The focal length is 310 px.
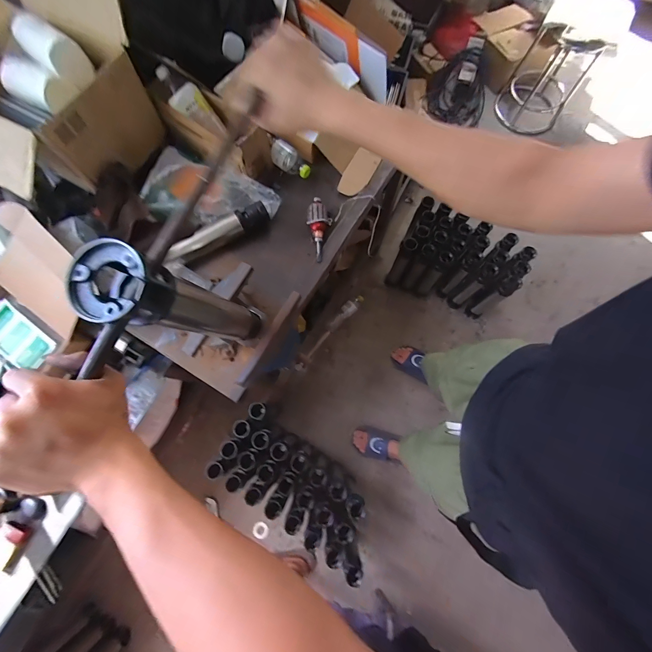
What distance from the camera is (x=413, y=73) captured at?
1915mm

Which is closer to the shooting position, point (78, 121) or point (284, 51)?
point (284, 51)

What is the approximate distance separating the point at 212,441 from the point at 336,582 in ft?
2.460

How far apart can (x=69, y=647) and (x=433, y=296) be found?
7.092 feet

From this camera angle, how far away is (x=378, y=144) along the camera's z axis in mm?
346

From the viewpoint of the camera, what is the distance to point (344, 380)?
4.691 feet

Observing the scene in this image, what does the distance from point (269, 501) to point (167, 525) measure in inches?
34.17

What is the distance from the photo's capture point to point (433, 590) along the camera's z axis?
1161 millimetres

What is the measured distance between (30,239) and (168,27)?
24.13 inches

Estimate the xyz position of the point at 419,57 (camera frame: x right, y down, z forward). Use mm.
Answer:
(599, -1727, 1962)

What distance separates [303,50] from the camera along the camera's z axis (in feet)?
1.077

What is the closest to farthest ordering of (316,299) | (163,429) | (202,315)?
(202,315) < (163,429) < (316,299)

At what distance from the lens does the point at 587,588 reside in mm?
218

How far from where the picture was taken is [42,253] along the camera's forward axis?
2.294 feet

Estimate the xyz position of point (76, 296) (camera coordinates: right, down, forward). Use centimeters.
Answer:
(-22.6, -2.6, 27.7)

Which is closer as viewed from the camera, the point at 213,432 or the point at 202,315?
the point at 202,315

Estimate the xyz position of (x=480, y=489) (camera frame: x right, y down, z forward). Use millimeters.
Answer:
(239, 253, 473)

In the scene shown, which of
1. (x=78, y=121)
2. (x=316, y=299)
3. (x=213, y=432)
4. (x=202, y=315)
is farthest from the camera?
(x=316, y=299)

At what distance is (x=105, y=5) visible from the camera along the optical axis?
23.66 inches

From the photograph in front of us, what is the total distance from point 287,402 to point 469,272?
97.2 centimetres

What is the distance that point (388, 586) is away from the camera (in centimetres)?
119.0

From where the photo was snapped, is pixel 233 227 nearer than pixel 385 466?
Yes

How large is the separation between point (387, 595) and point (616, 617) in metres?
1.331
